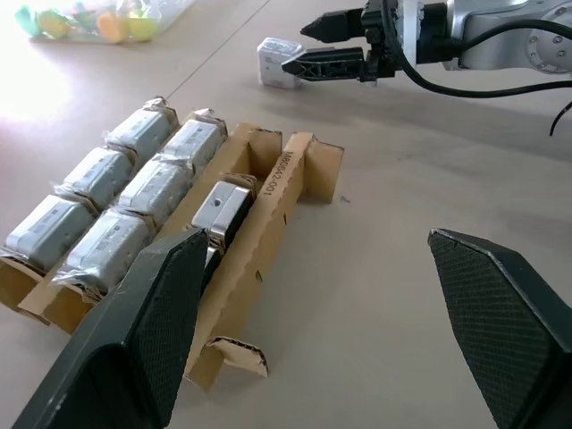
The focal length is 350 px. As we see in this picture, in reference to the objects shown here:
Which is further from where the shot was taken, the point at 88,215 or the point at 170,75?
the point at 170,75

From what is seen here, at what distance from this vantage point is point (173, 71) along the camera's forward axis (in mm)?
386

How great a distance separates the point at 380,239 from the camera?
0.795ft

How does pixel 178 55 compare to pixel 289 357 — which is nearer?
pixel 289 357

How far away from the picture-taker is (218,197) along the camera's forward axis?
0.21 meters

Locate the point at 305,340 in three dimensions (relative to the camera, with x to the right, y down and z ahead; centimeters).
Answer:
(1.1, 7.0, 19.8)

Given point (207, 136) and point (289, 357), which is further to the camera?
point (207, 136)

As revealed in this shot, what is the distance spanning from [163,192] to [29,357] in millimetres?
118

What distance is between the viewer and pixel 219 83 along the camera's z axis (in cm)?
36.9

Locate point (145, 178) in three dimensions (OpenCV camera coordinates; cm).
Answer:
(-8.7, -2.3, 21.7)

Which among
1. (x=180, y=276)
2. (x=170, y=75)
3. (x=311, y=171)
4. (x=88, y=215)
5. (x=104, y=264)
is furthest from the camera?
(x=170, y=75)

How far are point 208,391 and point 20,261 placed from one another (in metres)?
0.12

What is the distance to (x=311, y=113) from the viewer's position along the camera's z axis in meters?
0.33

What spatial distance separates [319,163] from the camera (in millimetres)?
243

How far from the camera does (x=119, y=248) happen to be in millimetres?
187

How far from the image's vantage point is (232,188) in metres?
0.22

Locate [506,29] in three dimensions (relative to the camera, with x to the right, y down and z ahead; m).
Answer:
(0.157, -0.134, 0.248)

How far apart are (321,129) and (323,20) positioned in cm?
10.7

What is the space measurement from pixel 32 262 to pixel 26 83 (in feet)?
0.95

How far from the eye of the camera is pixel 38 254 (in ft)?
0.62

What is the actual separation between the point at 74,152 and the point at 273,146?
18.2 cm

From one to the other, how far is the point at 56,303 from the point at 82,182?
75 millimetres

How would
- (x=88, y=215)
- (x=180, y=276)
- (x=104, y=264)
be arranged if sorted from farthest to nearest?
(x=88, y=215) → (x=104, y=264) → (x=180, y=276)
